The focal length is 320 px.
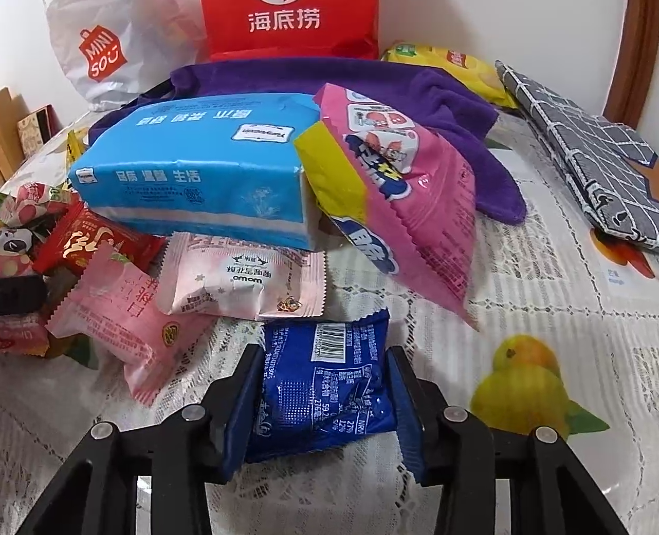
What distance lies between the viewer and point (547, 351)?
0.408ft

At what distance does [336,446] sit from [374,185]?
0.092 meters

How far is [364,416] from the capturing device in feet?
0.303

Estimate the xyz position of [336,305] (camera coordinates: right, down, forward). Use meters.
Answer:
(0.003, 0.017, 0.144)

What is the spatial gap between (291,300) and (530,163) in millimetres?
249

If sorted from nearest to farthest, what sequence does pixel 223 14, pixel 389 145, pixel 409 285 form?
pixel 389 145, pixel 409 285, pixel 223 14

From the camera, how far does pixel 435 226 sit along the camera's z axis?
0.113m

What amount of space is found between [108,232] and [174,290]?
69 millimetres

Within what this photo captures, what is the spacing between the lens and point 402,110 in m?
0.267

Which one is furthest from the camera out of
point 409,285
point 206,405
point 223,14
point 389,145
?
point 223,14

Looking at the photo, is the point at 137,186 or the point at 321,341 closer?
the point at 321,341

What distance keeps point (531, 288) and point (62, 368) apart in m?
0.252

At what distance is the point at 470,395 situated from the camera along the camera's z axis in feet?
0.374

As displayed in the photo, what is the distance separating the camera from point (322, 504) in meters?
0.085

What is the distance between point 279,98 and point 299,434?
0.546ft

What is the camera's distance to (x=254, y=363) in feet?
0.330

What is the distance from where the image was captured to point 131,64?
31.5 centimetres

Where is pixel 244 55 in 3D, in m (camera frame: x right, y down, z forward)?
(-0.112, -0.284, 0.342)

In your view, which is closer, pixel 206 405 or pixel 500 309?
pixel 206 405

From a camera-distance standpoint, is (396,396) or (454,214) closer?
(396,396)

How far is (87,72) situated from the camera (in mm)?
317

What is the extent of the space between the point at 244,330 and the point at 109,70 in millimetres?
469

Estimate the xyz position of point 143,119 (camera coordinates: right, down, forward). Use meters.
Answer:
(-0.116, -0.094, 0.158)
